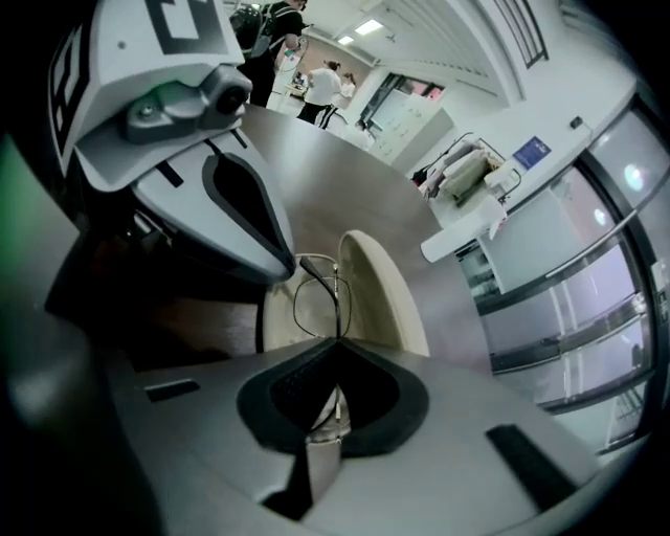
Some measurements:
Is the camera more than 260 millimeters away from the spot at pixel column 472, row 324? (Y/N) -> Y
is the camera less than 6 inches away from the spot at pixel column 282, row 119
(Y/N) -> N
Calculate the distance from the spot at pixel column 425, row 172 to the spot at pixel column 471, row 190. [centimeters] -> 73.3 centimeters
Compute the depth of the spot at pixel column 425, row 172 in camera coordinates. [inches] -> 77.8 inches
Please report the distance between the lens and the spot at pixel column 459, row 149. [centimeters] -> 138.3 centimeters
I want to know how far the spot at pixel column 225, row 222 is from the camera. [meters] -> 0.071 meters
